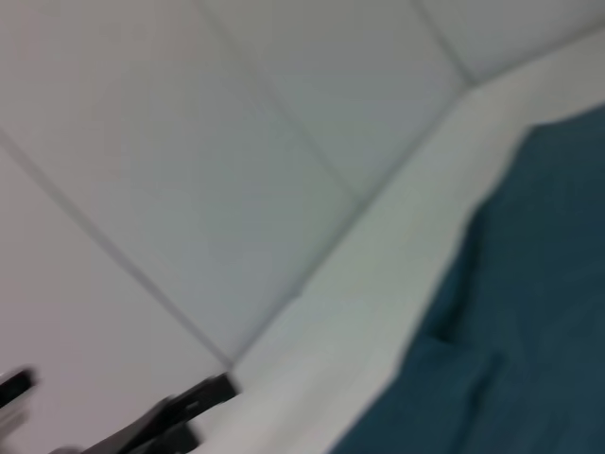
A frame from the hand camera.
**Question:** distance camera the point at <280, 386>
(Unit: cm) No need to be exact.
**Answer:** 72 centimeters

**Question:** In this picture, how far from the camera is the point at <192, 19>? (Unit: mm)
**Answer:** 953 millimeters

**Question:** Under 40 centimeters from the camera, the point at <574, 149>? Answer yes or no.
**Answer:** No

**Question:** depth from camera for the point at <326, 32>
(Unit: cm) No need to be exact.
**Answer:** 108 centimeters

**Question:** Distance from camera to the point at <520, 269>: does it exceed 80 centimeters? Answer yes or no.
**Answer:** No

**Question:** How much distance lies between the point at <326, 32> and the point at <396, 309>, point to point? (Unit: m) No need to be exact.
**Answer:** 0.63 meters

